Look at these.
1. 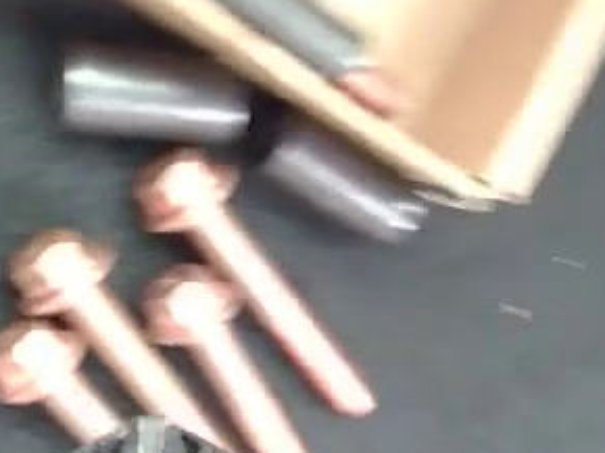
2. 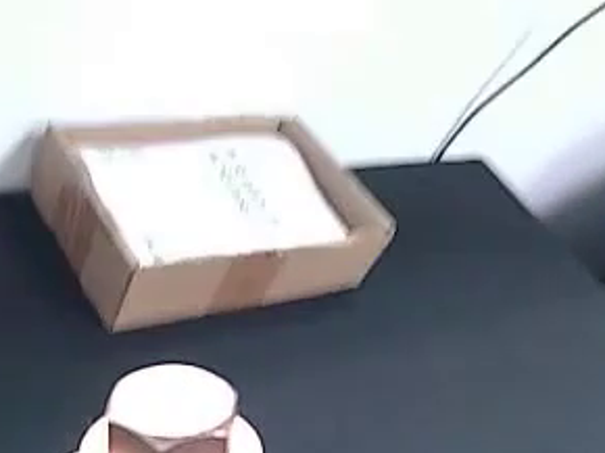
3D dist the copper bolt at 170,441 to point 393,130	66.2 centimetres
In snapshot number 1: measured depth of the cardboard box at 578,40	18.8 centimetres
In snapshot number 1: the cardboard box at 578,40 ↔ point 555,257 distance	5.9 centimetres
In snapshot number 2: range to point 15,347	47.9 centimetres
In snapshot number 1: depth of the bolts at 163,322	19.0 centimetres
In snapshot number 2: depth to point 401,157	79.0 centimetres
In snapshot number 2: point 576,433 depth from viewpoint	65.2 centimetres
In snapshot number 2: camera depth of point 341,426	55.1 centimetres
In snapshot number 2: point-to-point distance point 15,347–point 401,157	40.3 centimetres
